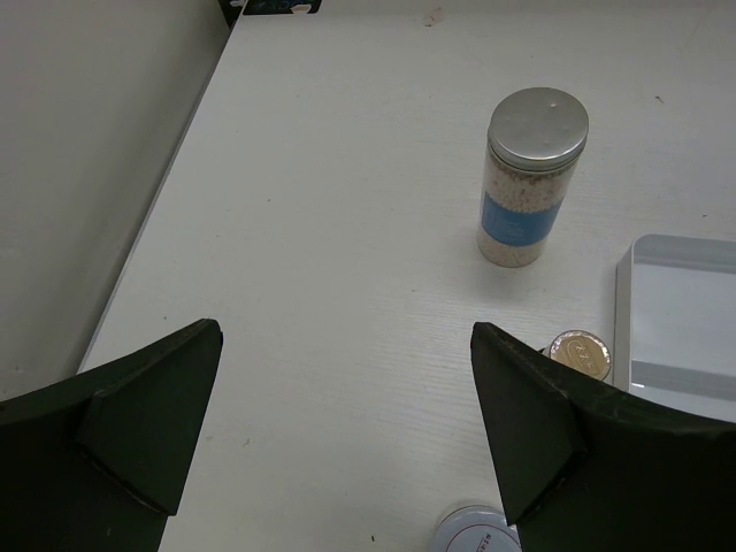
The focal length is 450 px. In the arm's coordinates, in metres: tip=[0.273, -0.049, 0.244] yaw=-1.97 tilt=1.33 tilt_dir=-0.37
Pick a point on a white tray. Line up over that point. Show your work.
White tray: pixel (675, 282)
Going straight down, the gripper lands at: (397, 427)
Gap right in the image ≈ 0.229 m
Gap up in the image ≈ 0.105 m
Image right, in the arm's axes = (cos(yaw), sin(yaw)) = (cos(-1.97), sin(-1.97)) = (-0.389, -0.921)
Image up, in the arm's axes = (-sin(yaw), cos(yaw)) = (0.921, -0.389)
Move = gap right * image right + gap up * image up = 0.229 * (-0.389, -0.921) + 0.105 * (0.921, -0.389) = (0.008, -0.252) m
Goal = tip + move = (0.273, -0.049) + (0.008, -0.252) = (0.281, -0.301) m
Distance to move = sqrt(0.008^2 + (-0.252)^2) = 0.252 m
Lined up before moving (within 0.02 m)? 0.252 >= 0.02, so no
